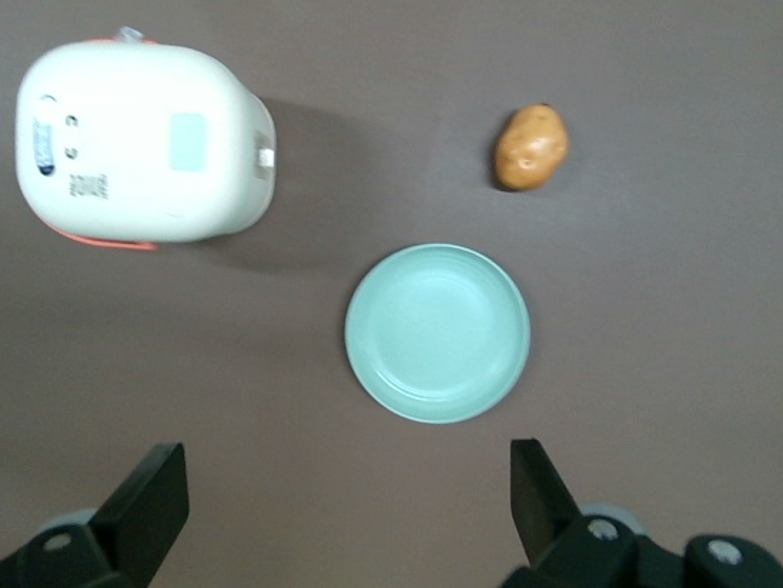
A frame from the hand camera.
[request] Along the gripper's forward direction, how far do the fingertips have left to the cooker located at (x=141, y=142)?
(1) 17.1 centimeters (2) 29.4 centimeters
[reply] 2
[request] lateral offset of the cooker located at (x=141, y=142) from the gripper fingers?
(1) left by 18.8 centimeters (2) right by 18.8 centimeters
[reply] 1
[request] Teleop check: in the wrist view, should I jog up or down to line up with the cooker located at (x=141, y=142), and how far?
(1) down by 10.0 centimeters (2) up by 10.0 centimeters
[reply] 2
